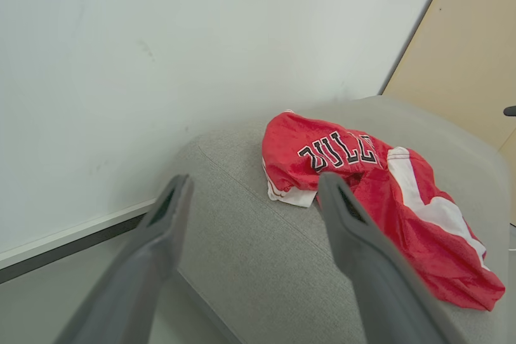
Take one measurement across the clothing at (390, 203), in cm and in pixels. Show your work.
Real size ≈ 33.0 cm
Opposite edges: (266, 129), (484, 259)
Apparent size = √((484 − 266)² + (259 − 129)²) = 254 px
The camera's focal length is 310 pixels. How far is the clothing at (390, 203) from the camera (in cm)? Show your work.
Distance from the camera = focal length × real size ÷ apparent size = 310 × 33.0 ÷ 254 = 40.3 cm
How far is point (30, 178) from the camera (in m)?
0.493
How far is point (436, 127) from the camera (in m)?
0.929
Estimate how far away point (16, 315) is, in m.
0.517
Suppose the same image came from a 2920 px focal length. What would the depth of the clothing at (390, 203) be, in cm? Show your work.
Distance from the camera = focal length × real size ÷ apparent size = 2920 × 33.0 ÷ 254 = 379.4 cm
